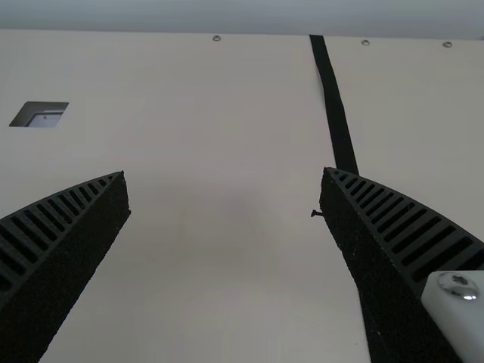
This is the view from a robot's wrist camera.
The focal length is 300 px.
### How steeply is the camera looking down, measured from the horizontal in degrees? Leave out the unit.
54

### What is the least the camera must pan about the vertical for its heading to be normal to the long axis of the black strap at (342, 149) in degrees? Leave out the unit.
88

